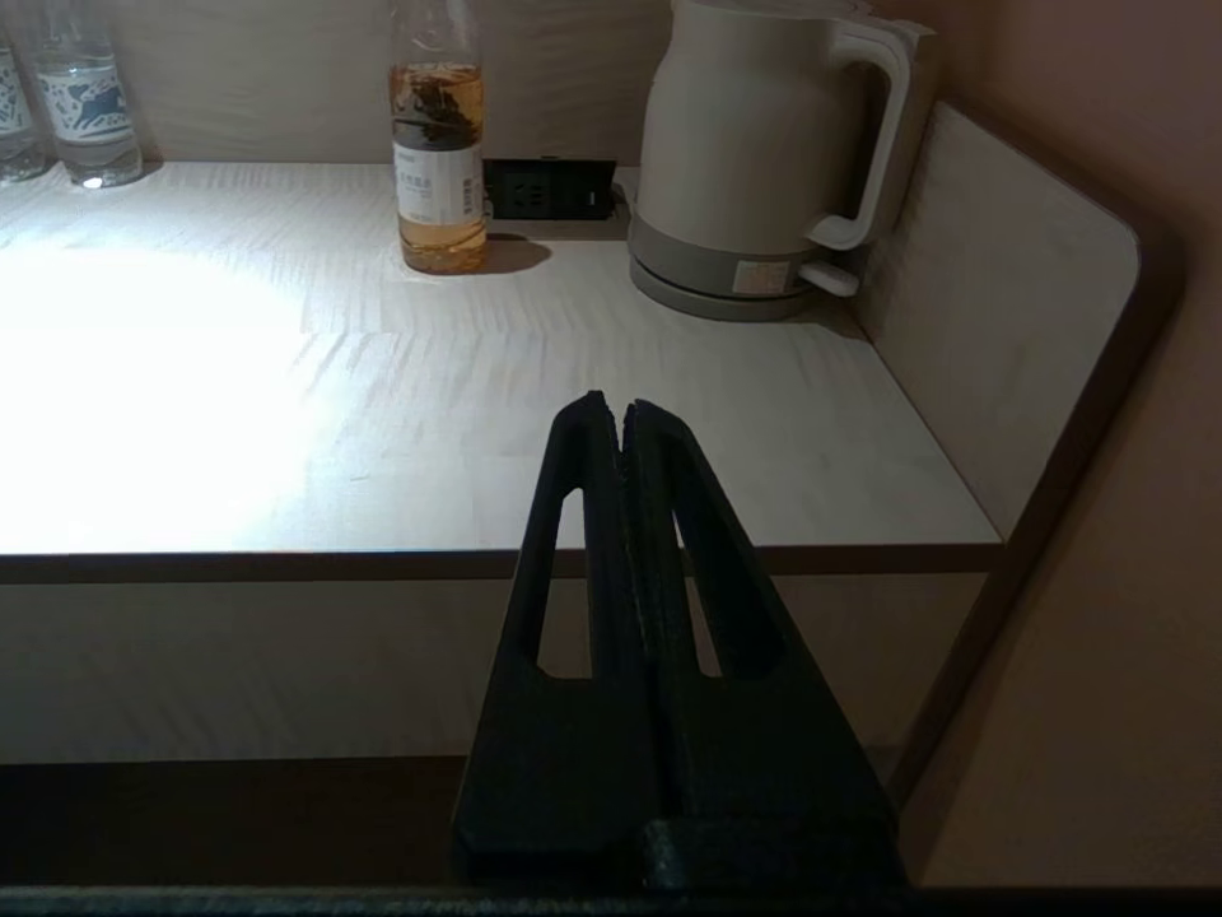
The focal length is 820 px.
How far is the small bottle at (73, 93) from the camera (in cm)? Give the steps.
True size ≈ 6.3 cm
Edges: (43, 101), (120, 81)
Apparent size = √((120 − 43)² + (101 − 81)²) = 80 px
Distance from the camera = focal length × true size / apparent size = 820 × 6.3 / 80 = 64.6 cm
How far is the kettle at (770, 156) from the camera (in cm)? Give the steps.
True size ≈ 16.6 cm
Edges: (645, 139), (908, 176)
Apparent size = √((908 − 645)² + (176 − 139)²) = 266 px
Distance from the camera = focal length × true size / apparent size = 820 × 16.6 / 266 = 51.2 cm
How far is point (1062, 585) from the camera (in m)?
0.408
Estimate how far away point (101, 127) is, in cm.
68.5
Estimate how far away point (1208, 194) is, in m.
0.307
